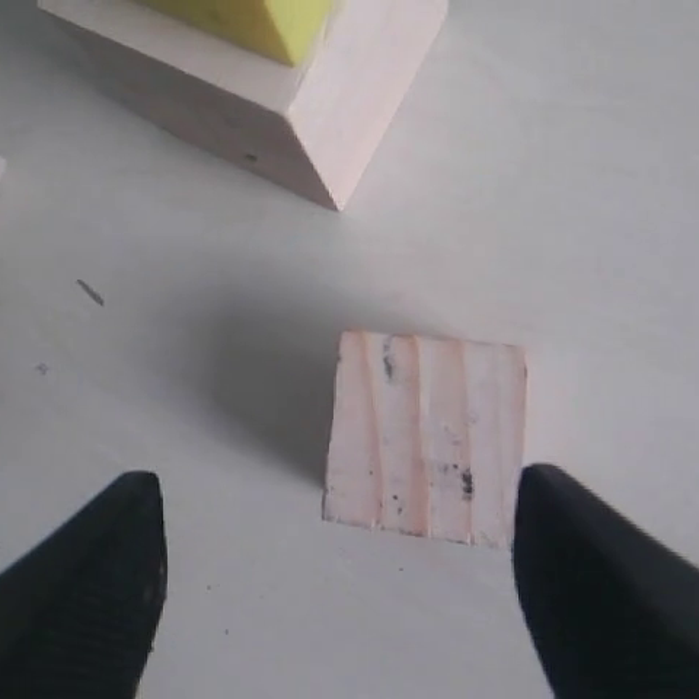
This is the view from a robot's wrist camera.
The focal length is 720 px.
Suppose the smallest bare wood cube @ (x=428, y=411) and the yellow cube @ (x=280, y=29) swapped positions. From the camera's view, which side of the yellow cube @ (x=280, y=29) would the smallest bare wood cube @ (x=428, y=411) sit on, left or right?
left
Compared with the smallest bare wood cube @ (x=428, y=411), which side edge of the frame is the yellow cube @ (x=280, y=29) closer to, left or right?
left
